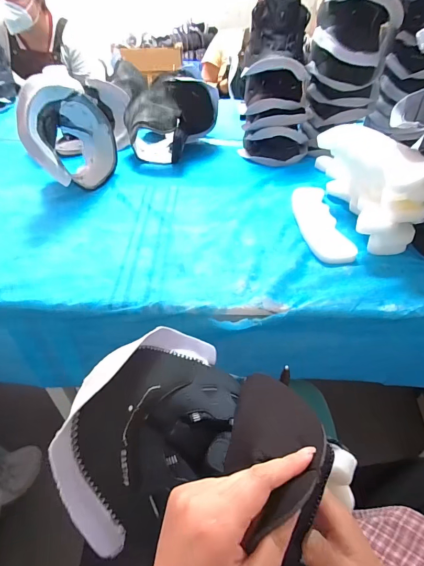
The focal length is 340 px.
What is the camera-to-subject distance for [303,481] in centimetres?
21.3

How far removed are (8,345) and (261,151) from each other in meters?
0.766

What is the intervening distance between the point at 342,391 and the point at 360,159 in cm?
126.7

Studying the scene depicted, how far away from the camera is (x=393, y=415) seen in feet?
4.747

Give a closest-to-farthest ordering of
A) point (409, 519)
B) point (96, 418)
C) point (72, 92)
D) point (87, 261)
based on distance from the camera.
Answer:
point (96, 418)
point (409, 519)
point (87, 261)
point (72, 92)

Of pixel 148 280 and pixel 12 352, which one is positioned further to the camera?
pixel 12 352

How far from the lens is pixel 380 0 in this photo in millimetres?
765

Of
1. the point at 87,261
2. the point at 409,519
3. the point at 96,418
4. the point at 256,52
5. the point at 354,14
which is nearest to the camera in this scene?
the point at 96,418

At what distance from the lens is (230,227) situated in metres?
0.713

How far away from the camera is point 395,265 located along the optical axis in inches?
24.56

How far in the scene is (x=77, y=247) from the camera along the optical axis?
25.76 inches

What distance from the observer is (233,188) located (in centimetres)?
83.8

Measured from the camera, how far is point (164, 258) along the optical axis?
639 millimetres

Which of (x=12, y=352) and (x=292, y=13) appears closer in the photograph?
(x=12, y=352)

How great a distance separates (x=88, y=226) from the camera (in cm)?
70.7

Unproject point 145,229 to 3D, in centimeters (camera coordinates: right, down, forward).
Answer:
(-13.7, -10.7, 71.2)

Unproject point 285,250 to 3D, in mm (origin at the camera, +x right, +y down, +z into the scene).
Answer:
(138, -58, 658)

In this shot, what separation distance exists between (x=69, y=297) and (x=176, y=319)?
0.579 ft

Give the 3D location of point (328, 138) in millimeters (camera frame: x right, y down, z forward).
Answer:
(236, -289, 725)

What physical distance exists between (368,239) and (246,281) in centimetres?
26.2

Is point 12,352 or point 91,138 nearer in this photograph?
point 12,352

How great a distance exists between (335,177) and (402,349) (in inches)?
15.79

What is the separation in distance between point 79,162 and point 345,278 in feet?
2.337
